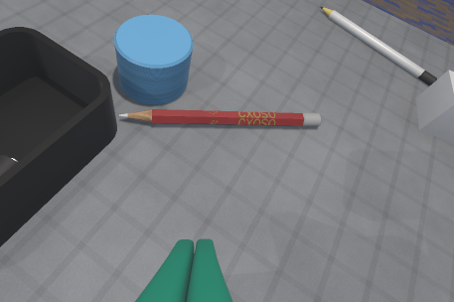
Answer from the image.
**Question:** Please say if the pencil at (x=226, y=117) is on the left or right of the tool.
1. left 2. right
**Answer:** 2

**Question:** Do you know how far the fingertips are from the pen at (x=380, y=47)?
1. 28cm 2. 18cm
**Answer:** 1

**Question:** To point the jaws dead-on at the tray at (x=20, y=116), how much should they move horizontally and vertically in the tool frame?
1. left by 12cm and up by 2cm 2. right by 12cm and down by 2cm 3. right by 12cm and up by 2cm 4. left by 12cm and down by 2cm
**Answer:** 1

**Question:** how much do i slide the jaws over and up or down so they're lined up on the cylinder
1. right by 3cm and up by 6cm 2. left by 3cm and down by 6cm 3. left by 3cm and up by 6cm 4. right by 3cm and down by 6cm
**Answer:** 3

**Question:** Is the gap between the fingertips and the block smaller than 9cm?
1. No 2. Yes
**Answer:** 1

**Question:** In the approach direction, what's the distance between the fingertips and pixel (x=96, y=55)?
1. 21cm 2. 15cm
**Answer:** 2

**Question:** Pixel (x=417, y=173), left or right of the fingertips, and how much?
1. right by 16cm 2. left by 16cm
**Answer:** 1

